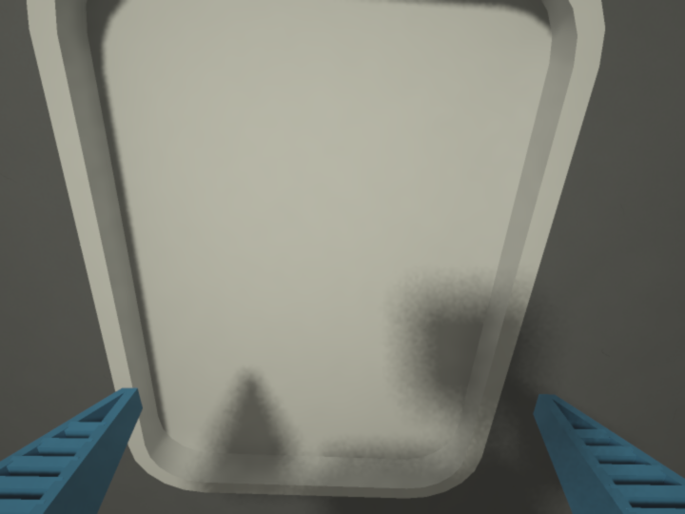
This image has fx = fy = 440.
What's the approach distance from the fingertips to the tray near (x=314, y=222)?
=> 0.062 m forward.
Compute the x-y correction (tool frame, no approach) needed to point the gripper at the tray near (x=314, y=222).
=> Shift 0.009 m left and 0.022 m up.
What distance along the pointing axis separates the jaws from pixel (x=625, y=403)?
=> Estimated 0.068 m.
I'm trying to aim at pixel (x=625, y=403) — tell me the sideways and up/down shift.
=> Go 0.130 m right and 0.069 m down.
